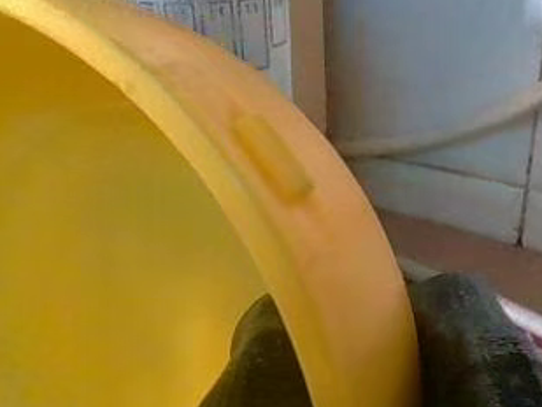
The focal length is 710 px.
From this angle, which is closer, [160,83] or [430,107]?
[160,83]

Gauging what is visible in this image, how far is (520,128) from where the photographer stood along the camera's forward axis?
1.252 ft

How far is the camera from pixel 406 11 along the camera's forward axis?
1.324ft

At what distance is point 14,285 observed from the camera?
6.02 inches

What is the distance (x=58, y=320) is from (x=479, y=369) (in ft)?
0.359

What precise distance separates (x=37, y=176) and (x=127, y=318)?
34 millimetres

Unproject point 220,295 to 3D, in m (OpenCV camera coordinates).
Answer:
(-0.010, 0.017, 0.129)

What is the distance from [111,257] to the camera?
14.2 centimetres

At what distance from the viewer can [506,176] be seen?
39.7 cm

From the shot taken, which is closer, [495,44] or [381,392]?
[381,392]

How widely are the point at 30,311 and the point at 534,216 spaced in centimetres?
31.3

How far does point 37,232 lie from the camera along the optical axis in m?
0.146

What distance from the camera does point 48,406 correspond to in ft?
0.517

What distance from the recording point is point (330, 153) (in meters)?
0.080

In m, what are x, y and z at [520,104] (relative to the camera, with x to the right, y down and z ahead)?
(0.131, -0.052, 0.370)

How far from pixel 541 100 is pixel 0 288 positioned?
0.968 feet

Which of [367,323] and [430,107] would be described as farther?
[430,107]

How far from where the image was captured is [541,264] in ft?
1.266

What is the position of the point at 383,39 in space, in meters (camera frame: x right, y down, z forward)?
(0.066, -0.096, 0.419)

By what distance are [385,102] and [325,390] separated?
386 millimetres

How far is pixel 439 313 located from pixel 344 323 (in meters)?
0.021
